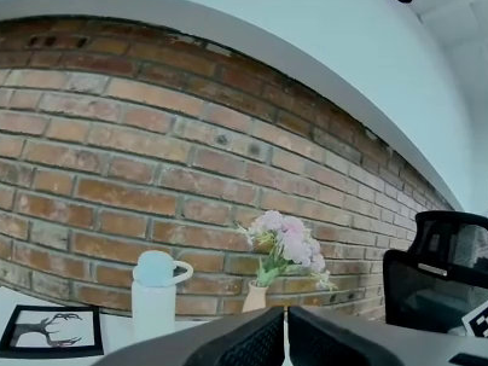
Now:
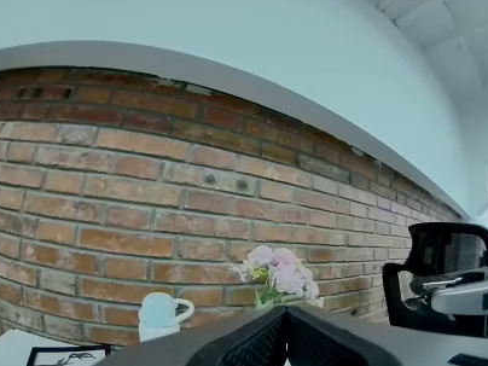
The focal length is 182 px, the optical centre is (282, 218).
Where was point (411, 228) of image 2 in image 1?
[417, 216]
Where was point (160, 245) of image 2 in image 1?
[162, 202]
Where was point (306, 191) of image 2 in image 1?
[317, 165]
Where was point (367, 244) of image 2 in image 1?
[371, 229]
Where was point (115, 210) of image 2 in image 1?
[118, 162]
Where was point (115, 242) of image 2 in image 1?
[115, 195]
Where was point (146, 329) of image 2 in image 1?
[140, 289]
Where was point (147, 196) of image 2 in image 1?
[155, 150]
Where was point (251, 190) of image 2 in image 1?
[263, 156]
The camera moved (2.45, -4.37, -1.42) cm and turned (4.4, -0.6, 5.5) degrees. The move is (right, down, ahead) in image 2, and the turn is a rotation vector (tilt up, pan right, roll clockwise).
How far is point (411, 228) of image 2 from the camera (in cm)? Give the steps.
Match in image 1: (417, 216)
Lens distortion: too large to triangulate
Estimated depth ≈ 53.2 cm
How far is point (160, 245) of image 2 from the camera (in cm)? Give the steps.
Match in image 1: (162, 202)
Lens distortion: too large to triangulate
Estimated depth ≈ 36.7 cm
